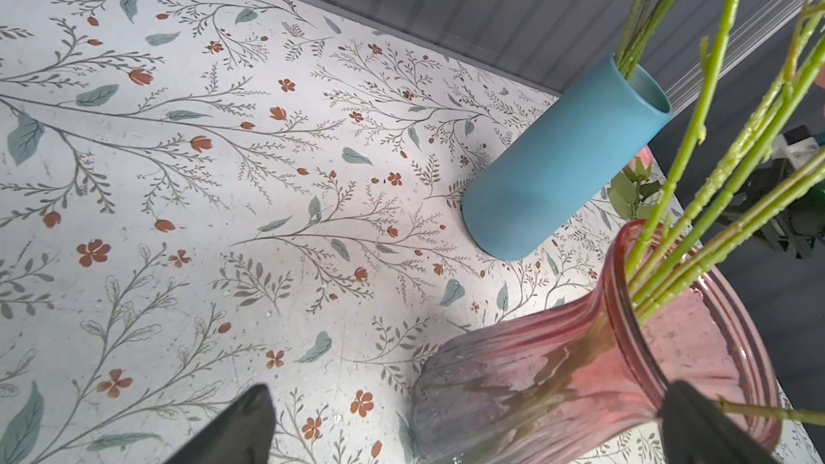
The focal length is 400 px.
the blue vase at pixel (610, 114) - width (centimeters): 8.3
the pink vase at pixel (532, 388) range from camera (centimeters): 21.9
the blue vase at pixel (610, 114) len (centimeters): 22.2
range to the blue vase at pixel (610, 114) (centimeters): 30.9
